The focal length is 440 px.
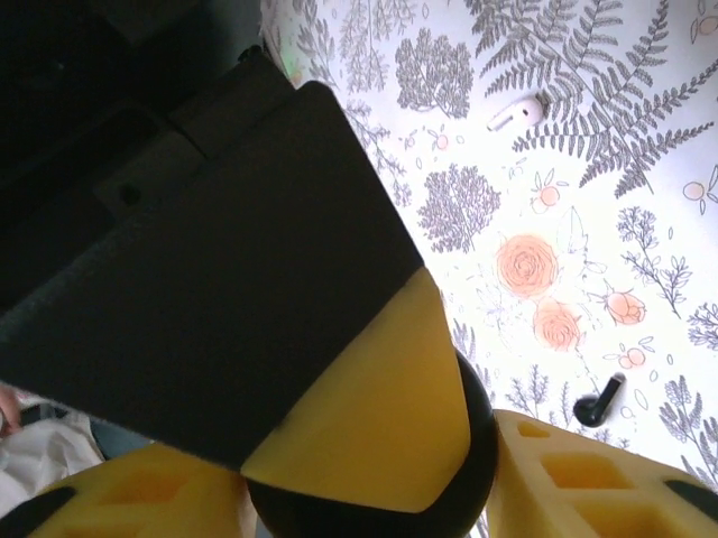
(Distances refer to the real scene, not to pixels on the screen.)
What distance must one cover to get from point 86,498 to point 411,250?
0.06 metres

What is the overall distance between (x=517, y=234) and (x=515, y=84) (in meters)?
0.09

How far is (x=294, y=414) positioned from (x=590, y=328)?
0.23 metres

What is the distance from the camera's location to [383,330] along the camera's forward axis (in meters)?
0.07

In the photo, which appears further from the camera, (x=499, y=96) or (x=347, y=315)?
(x=499, y=96)

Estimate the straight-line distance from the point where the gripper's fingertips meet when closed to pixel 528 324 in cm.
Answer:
20.1

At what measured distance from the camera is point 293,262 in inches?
2.37

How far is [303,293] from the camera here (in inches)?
2.42

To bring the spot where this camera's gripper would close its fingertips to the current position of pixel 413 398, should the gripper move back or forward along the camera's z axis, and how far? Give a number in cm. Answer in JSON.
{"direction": "back", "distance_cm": 1.9}

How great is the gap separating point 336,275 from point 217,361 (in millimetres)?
20

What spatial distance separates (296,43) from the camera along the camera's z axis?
1.246ft

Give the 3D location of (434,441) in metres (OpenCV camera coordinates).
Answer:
(0.013, 0.031, 0.077)

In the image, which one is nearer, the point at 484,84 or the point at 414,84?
the point at 484,84

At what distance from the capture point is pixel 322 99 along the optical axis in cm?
6.0

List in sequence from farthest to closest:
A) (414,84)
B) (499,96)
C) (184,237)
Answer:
(414,84) > (499,96) > (184,237)

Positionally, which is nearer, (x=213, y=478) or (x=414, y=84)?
(x=213, y=478)

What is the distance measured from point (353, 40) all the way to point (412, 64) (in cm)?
6.3

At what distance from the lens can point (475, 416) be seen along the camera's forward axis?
0.274 feet

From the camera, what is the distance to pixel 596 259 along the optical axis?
23.7 cm

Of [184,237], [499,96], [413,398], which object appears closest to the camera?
[184,237]

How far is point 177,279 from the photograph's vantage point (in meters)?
0.05

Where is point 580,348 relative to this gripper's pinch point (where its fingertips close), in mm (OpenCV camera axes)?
(123, 10, 155)

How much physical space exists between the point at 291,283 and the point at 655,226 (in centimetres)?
22.3

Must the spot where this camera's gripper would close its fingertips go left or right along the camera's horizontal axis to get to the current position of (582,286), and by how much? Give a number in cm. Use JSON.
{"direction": "right", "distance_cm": 12.2}

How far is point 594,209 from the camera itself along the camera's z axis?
9.27 inches

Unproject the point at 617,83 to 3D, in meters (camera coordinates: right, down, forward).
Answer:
(0.130, -0.095, 0.221)

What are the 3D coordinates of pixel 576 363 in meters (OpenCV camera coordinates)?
(0.123, 0.055, 0.251)
